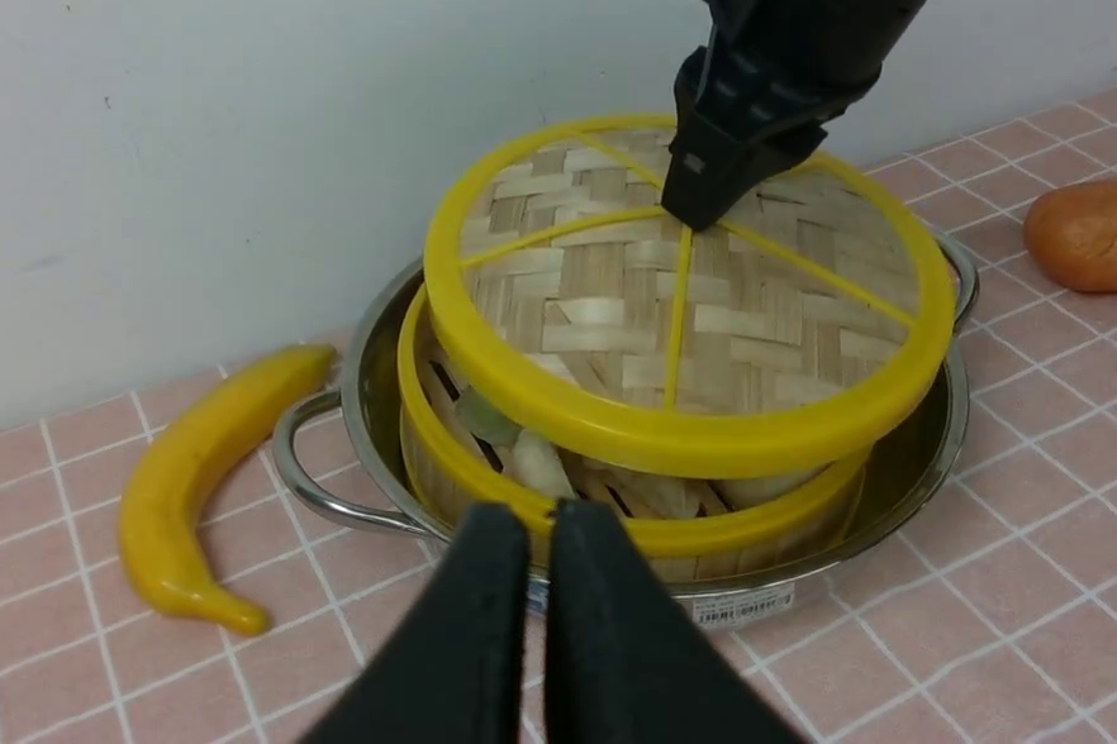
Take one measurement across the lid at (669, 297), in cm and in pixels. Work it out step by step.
True size ~ 20.6 cm
Edges: (427, 241), (941, 361)
Size in the image = sqrt((941 - 427)**2 + (361 - 241)**2) = 528 px
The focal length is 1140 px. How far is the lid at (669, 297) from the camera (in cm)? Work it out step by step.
Depth = focal length * true size / size in the image = 1140 * 20.6 / 528 = 44.5 cm
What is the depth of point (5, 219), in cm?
54.8
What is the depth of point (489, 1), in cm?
58.2
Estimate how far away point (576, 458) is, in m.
0.42
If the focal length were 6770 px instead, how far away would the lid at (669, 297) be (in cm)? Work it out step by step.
Depth = focal length * true size / size in the image = 6770 * 20.6 / 528 = 264.1 cm
